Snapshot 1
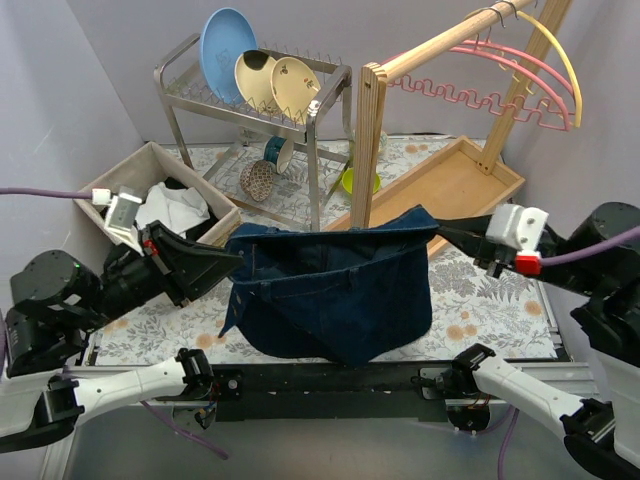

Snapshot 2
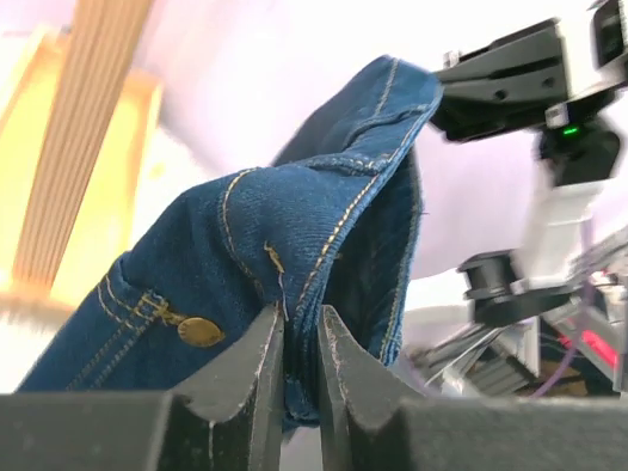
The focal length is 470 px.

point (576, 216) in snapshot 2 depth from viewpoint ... 54 centimetres
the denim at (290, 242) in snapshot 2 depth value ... 14 centimetres
